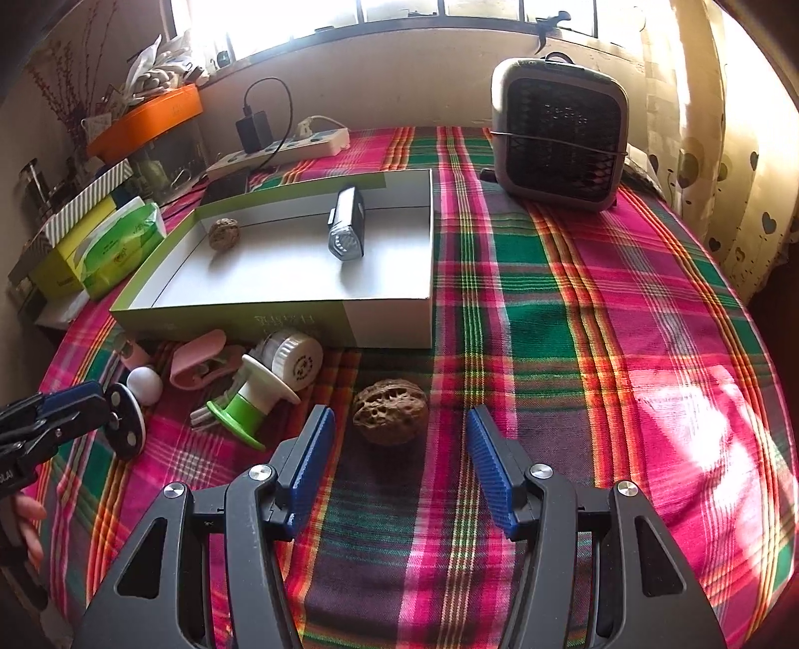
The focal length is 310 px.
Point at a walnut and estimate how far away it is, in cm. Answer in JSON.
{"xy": [389, 413], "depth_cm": 11.1}
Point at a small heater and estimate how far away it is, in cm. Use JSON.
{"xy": [562, 118], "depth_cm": 16.7}
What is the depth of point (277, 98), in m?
0.432
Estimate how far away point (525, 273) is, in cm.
18.1
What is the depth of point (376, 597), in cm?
8.4
